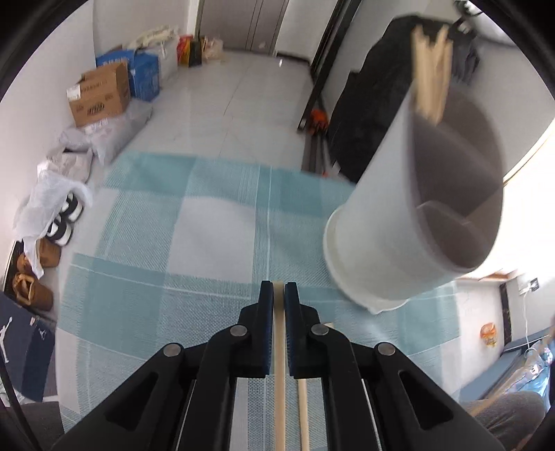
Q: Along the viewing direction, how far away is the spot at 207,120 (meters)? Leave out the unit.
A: 0.882
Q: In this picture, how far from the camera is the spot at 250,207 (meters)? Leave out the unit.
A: 0.208
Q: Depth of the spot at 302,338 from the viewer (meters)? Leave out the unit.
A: 0.075
